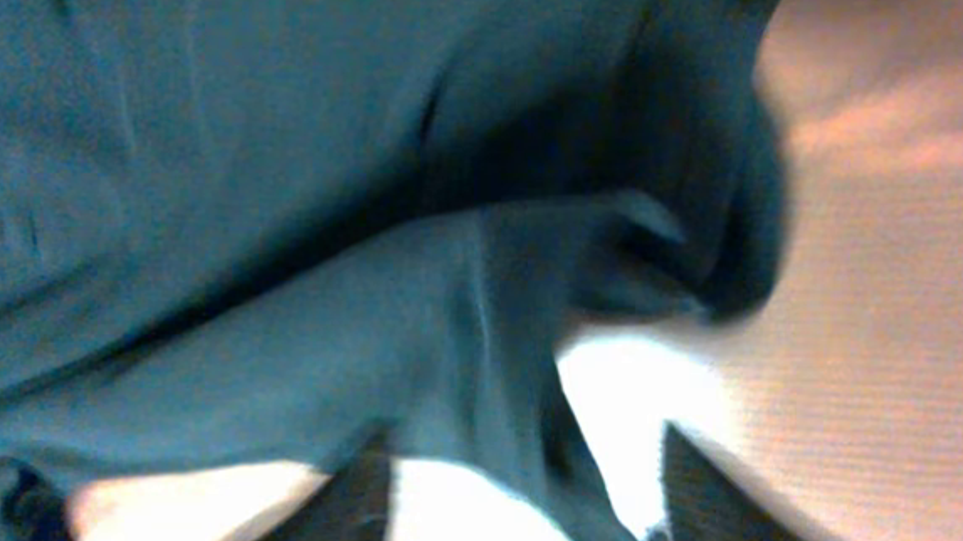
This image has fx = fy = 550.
Q1. Give me the side offset to the fabric at pixel (x=350, y=160), measured from the fingertips.
A1. Roughly 3.1 inches left.

Q2. How much approach distance remains between the fingertips and the fabric at pixel (x=350, y=160)?
A2. It's 6.6 inches.

